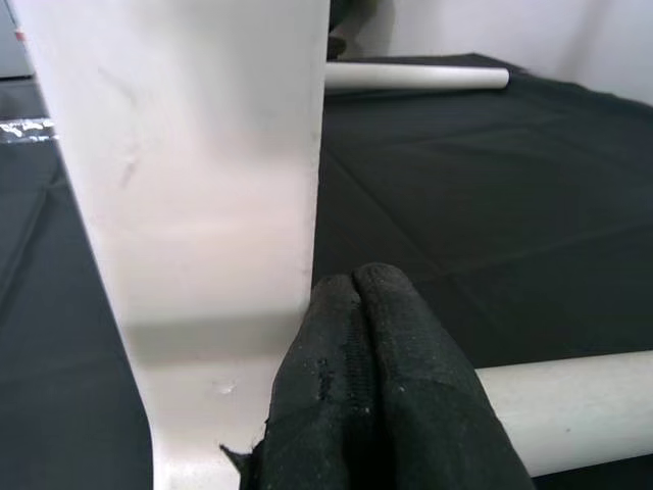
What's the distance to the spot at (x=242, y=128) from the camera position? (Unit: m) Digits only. 0.067
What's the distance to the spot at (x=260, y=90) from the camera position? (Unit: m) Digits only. 0.065
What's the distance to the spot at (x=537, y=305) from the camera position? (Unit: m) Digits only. 0.255
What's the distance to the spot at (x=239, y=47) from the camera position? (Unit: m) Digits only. 0.062
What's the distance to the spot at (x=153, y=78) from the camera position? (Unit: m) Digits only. 0.062
